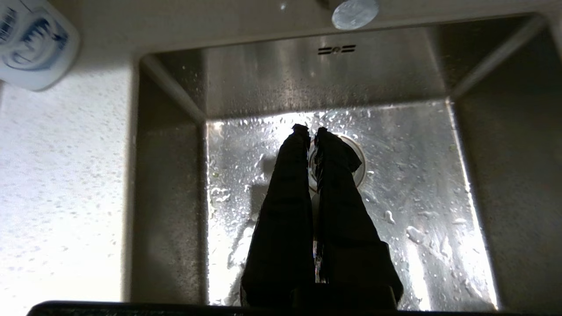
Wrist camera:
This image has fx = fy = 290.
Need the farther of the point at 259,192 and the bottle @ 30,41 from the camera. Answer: the point at 259,192
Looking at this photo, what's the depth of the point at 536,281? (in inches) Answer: approx. 15.5 in
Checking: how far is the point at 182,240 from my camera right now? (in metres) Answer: approx. 0.420 m
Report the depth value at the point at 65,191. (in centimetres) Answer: approx. 30.4 cm
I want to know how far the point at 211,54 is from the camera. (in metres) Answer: approx. 0.352 m
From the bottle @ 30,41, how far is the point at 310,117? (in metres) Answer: approx. 0.394 m
